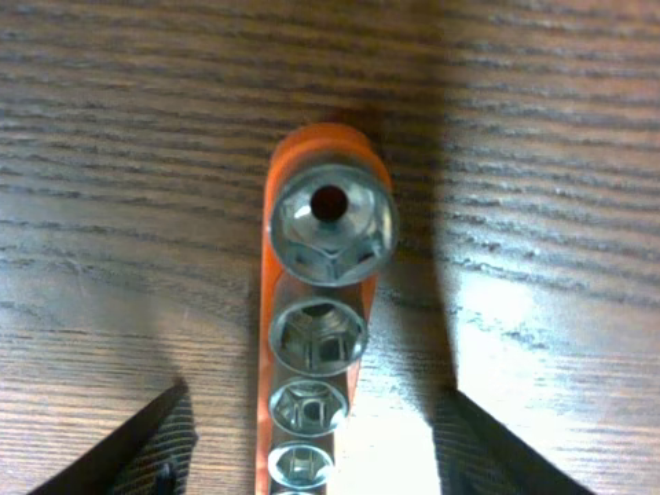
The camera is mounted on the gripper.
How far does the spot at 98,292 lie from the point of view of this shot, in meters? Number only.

0.082

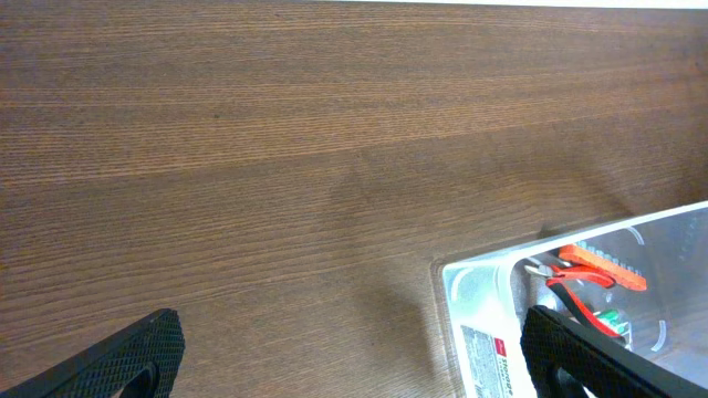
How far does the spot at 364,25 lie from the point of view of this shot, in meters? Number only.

0.352

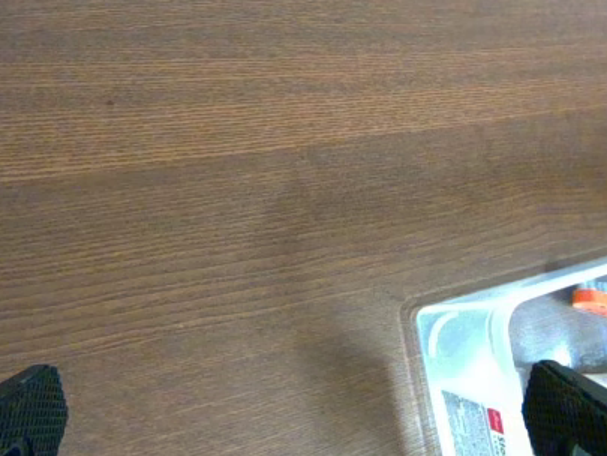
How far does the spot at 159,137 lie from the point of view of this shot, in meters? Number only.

0.299

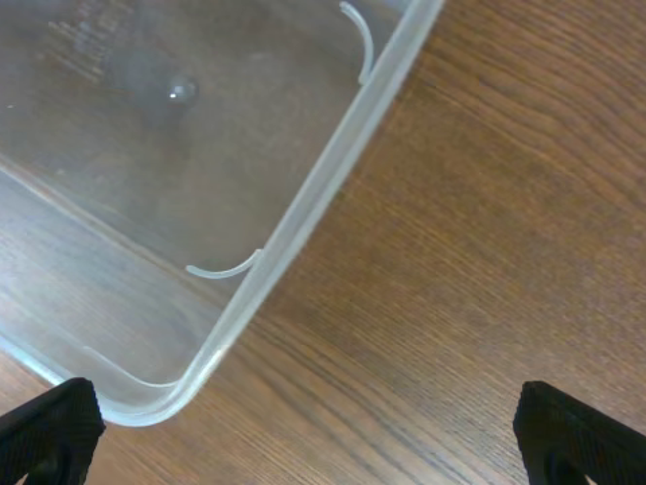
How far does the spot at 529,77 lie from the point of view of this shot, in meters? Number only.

0.200

